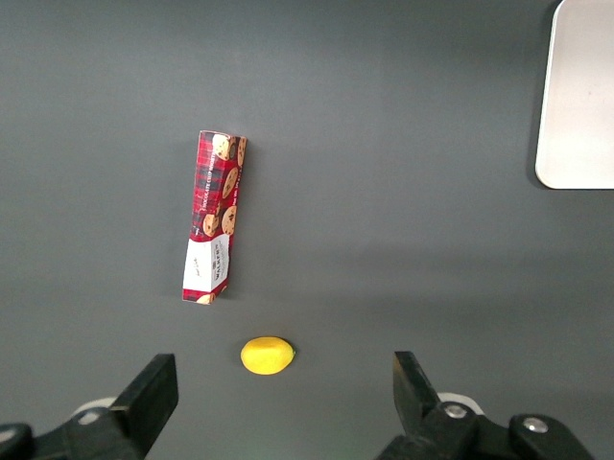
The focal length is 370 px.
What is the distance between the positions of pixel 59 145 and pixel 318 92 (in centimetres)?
37.8

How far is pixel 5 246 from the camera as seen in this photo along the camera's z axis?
52.8 centimetres

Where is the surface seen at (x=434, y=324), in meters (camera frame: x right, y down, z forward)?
(0.199, 0.143, 0.594)

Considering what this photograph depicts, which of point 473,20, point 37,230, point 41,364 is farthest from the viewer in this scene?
point 41,364

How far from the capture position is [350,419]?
2.066 feet

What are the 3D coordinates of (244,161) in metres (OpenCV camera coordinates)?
(-0.094, -0.106, 0.536)

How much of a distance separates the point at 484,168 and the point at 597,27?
228mm

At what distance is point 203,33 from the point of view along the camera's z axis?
1.651 feet

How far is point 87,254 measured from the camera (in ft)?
1.854

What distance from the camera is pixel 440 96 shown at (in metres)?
0.523

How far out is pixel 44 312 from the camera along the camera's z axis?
0.584 meters

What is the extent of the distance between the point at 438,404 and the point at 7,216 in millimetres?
659

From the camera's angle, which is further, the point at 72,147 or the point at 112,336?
the point at 112,336

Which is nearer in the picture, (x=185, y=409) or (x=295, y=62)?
(x=295, y=62)

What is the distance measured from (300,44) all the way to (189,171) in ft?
0.776

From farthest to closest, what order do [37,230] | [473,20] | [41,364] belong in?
[41,364] → [37,230] → [473,20]

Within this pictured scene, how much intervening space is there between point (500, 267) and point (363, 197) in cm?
24.2

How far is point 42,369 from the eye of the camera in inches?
23.82

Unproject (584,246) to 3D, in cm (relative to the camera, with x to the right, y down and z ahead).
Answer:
(42.4, 1.8, 57.0)

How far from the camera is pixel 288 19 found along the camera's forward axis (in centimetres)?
50.1

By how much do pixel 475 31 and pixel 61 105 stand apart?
58.4 centimetres

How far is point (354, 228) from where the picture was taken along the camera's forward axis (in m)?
0.562

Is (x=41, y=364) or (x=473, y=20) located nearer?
(x=473, y=20)
